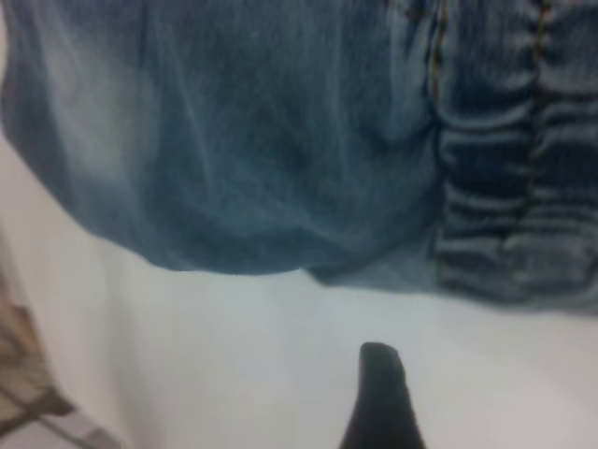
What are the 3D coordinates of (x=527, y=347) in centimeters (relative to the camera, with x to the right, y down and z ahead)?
(7.1, 3.6, 17.5)

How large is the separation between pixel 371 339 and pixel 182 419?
0.278 metres

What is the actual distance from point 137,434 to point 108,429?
12.0 cm

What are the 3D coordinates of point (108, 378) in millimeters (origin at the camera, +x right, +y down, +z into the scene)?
(-196, 158, 607)

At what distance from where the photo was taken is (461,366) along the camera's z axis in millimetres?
200

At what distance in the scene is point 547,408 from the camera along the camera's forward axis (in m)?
0.177

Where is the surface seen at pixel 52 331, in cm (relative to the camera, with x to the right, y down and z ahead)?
(-32.0, 13.6, 76.2)

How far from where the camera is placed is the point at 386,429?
8.9 cm

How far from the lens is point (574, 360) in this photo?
0.164m

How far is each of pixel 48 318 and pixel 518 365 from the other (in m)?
0.701

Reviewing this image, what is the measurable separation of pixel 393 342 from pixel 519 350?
2.22 inches

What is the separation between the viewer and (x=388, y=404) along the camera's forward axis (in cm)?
9.6

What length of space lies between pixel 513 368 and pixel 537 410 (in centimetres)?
1.5

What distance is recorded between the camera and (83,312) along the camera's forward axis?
601 millimetres

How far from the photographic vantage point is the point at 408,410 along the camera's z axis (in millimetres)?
96

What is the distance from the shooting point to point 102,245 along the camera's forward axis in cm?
47.8

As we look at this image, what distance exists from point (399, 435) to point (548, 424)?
0.378ft

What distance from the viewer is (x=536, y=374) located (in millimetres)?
176
